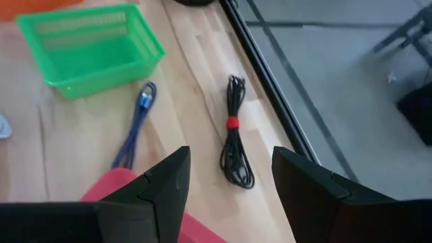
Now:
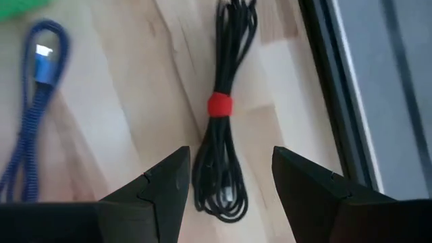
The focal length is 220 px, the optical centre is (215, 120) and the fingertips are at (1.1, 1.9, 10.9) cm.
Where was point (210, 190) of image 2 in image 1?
[232, 169]
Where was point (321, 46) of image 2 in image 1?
[276, 102]
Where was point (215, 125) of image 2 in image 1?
[232, 132]
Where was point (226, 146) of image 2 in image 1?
[238, 144]
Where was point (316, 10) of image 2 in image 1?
[271, 86]
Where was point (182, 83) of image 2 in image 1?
[211, 116]
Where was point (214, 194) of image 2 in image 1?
[234, 171]
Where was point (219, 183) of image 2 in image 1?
[237, 165]
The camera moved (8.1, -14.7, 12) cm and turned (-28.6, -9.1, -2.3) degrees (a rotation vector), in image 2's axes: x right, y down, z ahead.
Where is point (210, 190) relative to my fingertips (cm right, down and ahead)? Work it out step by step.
In image 1: (232, 169)
Lens distortion: small
Without the rotation = (232, 169) rotated by (28.6, 9.1, 2.3) degrees = (269, 58)
Shift in y = 58 - 190 = -132 px
Pixels from centre = 58 - 120 = -62 px
Depth = (focal length × move down - pixels from centre × move ahead) / shift = (220 × (-14.7) - (-62) × 12) / (-132) = (-3234 - (-744)) / (-132) = -2490 / (-132) = 18.9 cm
Right of the camera = (x - centre x) × depth / focal length = (210 - 215) × 18.9 / 220 = -0.4 cm
Down from the camera = (y - centre y) × depth / focal length = (190 - 120) × 18.9 / 220 = 6.0 cm
Offset = (right, down, depth) - fingertips = (-0.4, 6.0, 18.9) - (1.1, 1.9, 10.9) = (-1.5, 4.1, 8.0) cm
If I closed now, would that point be between the fingertips? no
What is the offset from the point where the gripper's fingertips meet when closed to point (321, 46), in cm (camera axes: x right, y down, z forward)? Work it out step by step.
In image 1: (276, 102)
Lens distortion: small
Without the rotation = (276, 102) rotated by (28.6, 9.1, 2.3) degrees = (337, -26)
Shift in y = -26 - 46 = -72 px
Pixels from centre = -26 - 120 = -146 px
Depth = (focal length × move down - pixels from centre × move ahead) / shift = (220 × (-14.7) - (-146) × 12) / (-72) = (-3234 - (-1752)) / (-72) = -1482 / (-72) = 20.6 cm
Right of the camera ≈ 10.1 cm
Down from the camera ≈ -7.0 cm
Offset = (right, down, depth) - fingertips = (10.1, -7.0, 20.6) - (1.1, 1.9, 10.9) = (9.0, -8.9, 9.7) cm
If I closed now, would that point be between the fingertips? no
